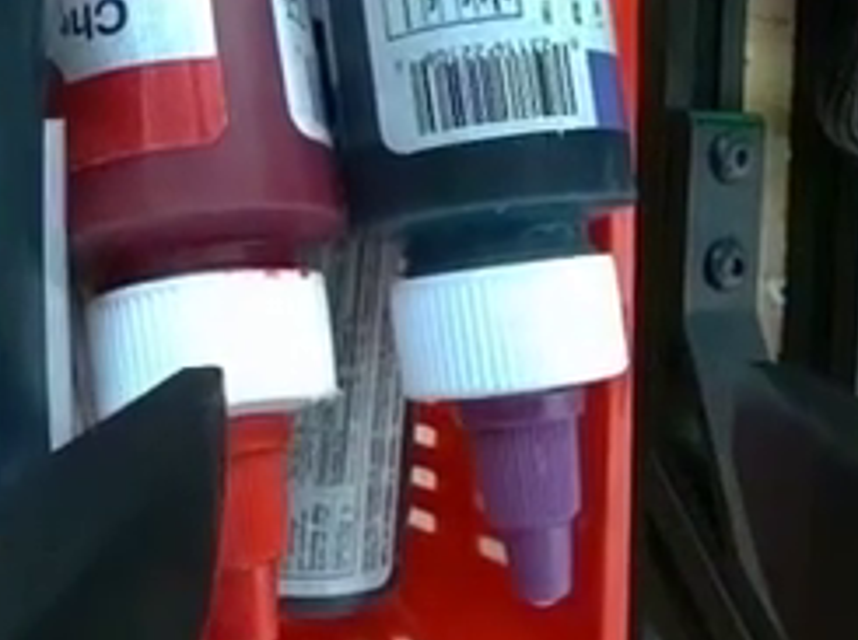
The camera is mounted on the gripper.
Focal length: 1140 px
> How long is the white cap at pixel (513, 330) please?
Maybe 2.7 centimetres.
> The white cap at pixel (513, 330): how wide?
Around 1.4 centimetres across.
